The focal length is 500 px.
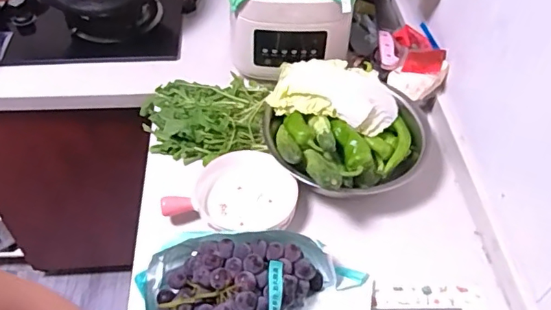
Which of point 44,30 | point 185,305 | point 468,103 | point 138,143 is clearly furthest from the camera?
point 44,30

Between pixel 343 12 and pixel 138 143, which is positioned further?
pixel 138 143

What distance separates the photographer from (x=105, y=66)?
100.7 centimetres

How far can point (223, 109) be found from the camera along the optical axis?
88.1 centimetres

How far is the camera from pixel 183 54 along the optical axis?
1037 mm

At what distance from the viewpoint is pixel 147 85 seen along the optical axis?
1013 mm

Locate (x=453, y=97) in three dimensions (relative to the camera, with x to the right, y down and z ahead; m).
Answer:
(0.300, -0.098, 0.883)

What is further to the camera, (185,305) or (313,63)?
(313,63)

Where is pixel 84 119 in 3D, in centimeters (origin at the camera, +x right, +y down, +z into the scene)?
(-39.0, -7.2, 99.5)

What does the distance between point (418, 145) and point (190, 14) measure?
1.958 feet

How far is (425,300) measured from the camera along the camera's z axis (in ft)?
2.316

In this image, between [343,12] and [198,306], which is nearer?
[198,306]

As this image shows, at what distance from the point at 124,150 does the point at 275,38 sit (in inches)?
16.25

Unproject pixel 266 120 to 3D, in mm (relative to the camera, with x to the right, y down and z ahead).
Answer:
(-16, -58, 840)

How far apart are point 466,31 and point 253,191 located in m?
0.444

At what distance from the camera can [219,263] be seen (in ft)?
2.050

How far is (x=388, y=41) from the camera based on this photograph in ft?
3.117

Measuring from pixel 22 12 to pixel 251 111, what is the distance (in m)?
0.587

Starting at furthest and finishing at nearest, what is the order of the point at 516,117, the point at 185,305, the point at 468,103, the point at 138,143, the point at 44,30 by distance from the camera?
the point at 44,30 > the point at 138,143 > the point at 468,103 > the point at 516,117 > the point at 185,305

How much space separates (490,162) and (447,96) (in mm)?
159

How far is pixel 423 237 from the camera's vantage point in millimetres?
773

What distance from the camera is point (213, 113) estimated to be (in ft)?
2.874

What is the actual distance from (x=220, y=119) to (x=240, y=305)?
1.122 ft
